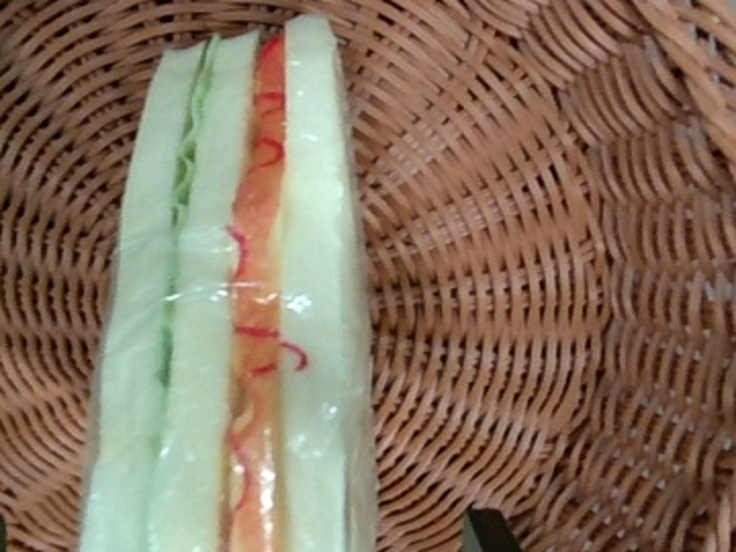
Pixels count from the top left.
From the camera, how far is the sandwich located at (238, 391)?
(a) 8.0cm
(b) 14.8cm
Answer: (b) 14.8cm
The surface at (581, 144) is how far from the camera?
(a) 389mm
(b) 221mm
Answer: (b) 221mm
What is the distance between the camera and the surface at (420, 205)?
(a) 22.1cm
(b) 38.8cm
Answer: (a) 22.1cm
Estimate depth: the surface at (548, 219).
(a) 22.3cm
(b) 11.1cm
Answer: (a) 22.3cm
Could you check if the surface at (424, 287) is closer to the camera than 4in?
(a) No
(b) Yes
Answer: (a) No
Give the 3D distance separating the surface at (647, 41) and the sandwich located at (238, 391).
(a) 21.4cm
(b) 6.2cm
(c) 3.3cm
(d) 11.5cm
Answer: (d) 11.5cm
